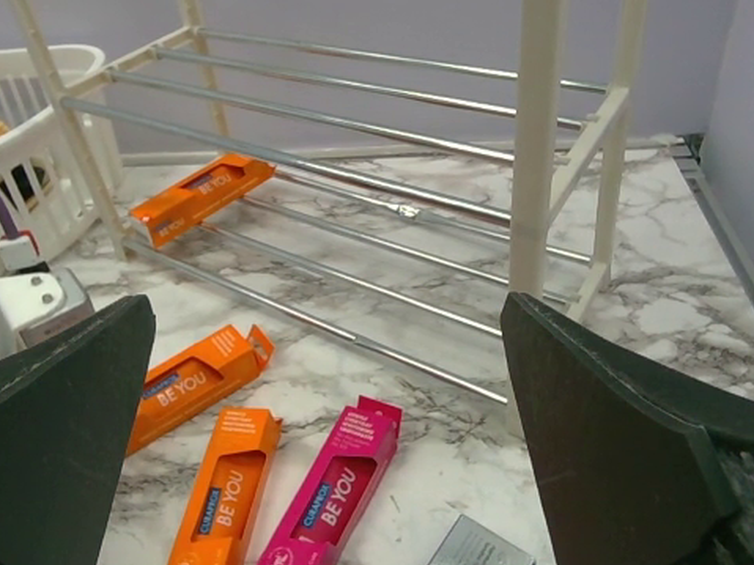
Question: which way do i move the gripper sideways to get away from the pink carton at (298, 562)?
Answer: right

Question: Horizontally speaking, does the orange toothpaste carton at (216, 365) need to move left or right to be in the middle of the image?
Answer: right

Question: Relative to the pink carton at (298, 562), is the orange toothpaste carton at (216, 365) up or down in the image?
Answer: up

